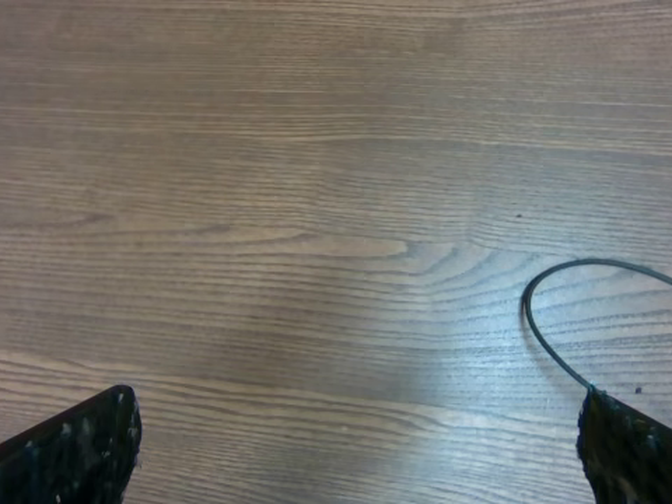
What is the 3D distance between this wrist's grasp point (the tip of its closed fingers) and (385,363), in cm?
25.4

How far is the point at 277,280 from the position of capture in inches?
14.45

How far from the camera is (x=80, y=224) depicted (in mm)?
401

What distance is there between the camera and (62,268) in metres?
0.395

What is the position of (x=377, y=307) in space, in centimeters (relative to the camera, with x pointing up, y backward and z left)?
(-4.3, -35.2, -3.3)

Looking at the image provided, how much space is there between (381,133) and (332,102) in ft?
0.171

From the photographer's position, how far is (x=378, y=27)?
16.01 inches

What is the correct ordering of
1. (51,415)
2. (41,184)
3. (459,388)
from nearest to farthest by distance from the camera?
(459,388), (51,415), (41,184)

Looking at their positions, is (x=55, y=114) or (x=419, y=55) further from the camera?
(x=55, y=114)

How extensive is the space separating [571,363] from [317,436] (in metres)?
0.196

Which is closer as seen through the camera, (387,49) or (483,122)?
(483,122)

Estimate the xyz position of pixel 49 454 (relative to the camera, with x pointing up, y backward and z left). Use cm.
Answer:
(-3.1, -7.2, 4.4)

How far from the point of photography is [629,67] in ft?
1.205

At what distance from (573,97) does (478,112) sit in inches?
3.18

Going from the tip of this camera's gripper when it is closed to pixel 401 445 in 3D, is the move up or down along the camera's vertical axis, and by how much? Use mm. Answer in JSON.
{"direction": "down", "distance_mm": 107}

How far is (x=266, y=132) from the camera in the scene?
0.398m

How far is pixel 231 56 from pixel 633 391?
430mm

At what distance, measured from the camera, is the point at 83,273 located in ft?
1.282

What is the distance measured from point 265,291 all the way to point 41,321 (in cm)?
18.8

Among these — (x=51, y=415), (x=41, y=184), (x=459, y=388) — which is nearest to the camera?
(x=459, y=388)

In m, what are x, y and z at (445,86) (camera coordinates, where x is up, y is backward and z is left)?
(0.143, -0.385, -0.095)

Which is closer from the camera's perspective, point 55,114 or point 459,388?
point 459,388

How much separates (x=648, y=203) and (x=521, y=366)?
165mm

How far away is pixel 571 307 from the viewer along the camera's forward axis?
332 mm

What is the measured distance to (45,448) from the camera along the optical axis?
0.071 metres

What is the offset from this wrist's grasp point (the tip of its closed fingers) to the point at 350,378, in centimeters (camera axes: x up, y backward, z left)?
(-6.2, -24.8, -0.6)

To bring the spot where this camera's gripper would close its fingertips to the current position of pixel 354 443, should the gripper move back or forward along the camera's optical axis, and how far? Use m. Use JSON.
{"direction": "forward", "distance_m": 0.237}
